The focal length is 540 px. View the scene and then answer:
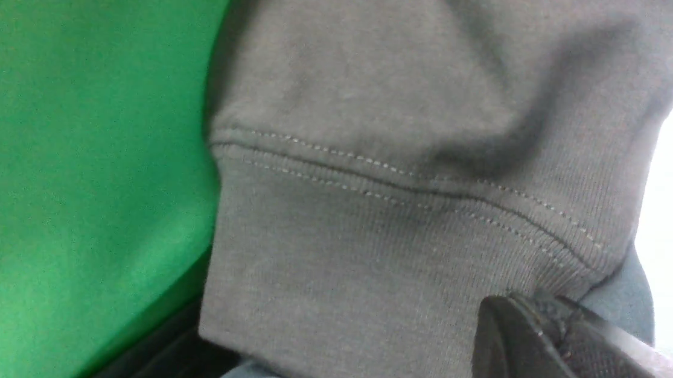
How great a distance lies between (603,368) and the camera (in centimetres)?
9.2

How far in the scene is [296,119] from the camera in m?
0.127

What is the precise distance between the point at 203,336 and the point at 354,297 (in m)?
0.042

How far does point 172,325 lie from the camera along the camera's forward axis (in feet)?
0.470

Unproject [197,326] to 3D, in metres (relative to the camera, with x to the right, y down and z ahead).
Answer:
(-0.038, 0.038, 0.147)

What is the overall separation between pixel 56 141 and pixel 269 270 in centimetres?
5.6

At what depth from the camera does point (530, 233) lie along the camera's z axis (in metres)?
0.112

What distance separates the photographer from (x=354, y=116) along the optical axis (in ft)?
0.406

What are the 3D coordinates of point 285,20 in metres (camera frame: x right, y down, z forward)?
(-0.013, -0.041, 0.134)

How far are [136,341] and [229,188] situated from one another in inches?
1.81

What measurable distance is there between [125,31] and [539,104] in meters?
0.089

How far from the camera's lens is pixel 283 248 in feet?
0.440

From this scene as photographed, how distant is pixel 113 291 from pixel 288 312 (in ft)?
0.136

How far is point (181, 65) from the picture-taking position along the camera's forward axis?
13.1 cm

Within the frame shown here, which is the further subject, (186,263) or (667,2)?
(186,263)

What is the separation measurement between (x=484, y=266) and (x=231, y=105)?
70 millimetres

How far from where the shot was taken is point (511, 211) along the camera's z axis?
0.375ft

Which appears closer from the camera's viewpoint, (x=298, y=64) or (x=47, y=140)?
(x=47, y=140)

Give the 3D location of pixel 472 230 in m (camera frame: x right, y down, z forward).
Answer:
(0.029, 0.009, 0.117)

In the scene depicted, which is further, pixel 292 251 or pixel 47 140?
pixel 292 251

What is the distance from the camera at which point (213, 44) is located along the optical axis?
0.137 meters
